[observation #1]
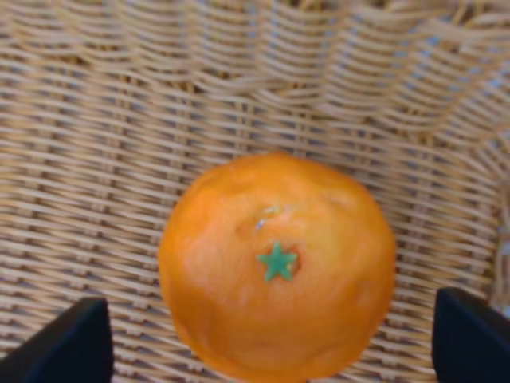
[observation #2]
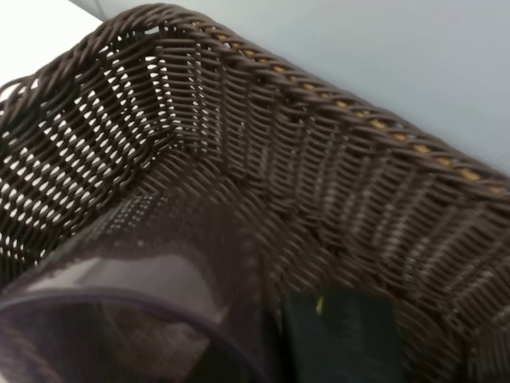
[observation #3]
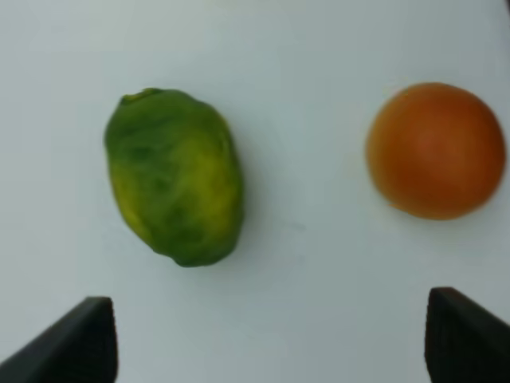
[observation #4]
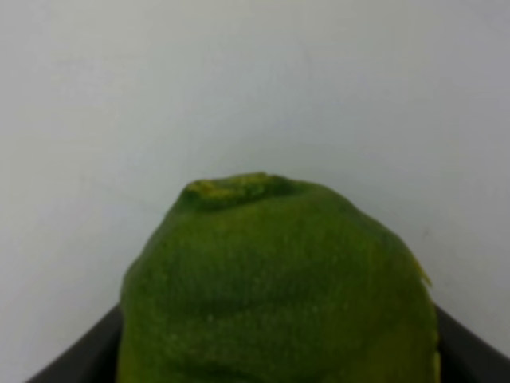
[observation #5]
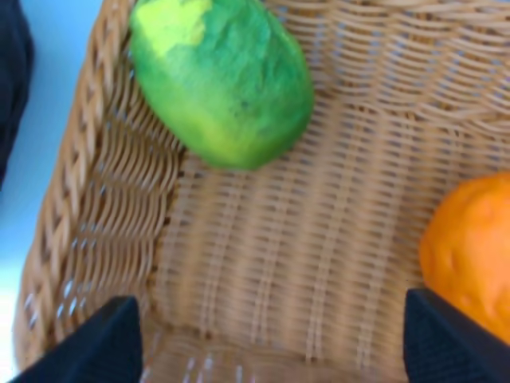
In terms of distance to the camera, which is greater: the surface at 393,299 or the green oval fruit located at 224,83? surface at 393,299
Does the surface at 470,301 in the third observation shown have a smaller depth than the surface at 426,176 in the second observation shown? yes
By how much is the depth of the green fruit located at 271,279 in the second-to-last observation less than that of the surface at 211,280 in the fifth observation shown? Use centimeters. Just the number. 14.2
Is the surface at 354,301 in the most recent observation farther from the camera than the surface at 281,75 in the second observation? no
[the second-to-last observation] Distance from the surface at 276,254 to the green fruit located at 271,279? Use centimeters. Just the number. 0.4
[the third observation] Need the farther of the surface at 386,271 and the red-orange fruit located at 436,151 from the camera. surface at 386,271
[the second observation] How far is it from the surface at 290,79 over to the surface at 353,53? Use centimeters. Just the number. 6.8
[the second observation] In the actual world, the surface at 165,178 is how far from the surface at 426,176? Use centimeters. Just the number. 18.2
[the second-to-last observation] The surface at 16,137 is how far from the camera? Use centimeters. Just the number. 13.1
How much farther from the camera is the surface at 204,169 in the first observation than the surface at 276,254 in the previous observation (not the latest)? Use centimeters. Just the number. 10.6
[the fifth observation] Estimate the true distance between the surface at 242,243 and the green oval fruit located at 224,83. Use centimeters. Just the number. 8.2
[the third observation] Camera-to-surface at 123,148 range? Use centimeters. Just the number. 20.3
